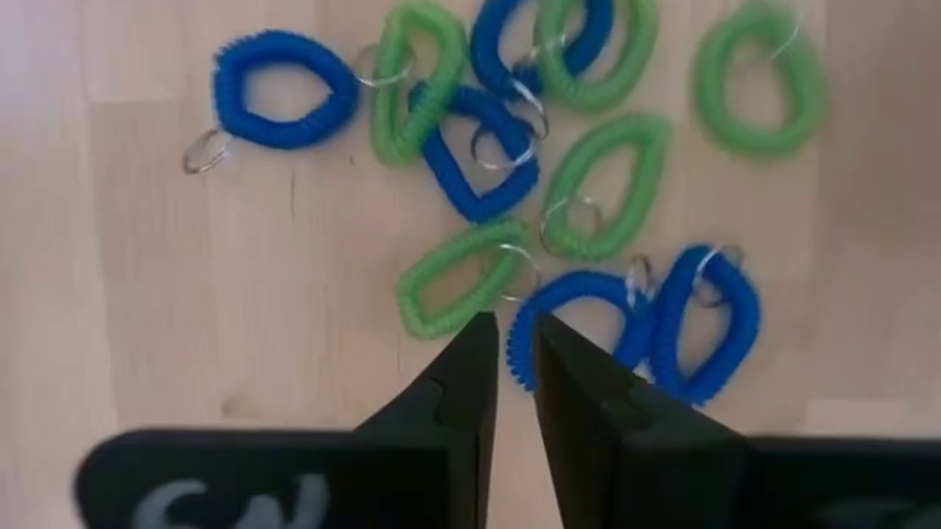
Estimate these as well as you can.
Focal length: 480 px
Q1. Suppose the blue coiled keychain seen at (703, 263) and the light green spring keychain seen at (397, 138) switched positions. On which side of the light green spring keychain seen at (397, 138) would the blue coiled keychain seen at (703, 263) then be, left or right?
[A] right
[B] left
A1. [B] left

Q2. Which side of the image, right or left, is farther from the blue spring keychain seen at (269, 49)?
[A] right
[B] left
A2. [A] right

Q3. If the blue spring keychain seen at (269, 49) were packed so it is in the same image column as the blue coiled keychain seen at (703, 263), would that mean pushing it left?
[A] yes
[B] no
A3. [B] no

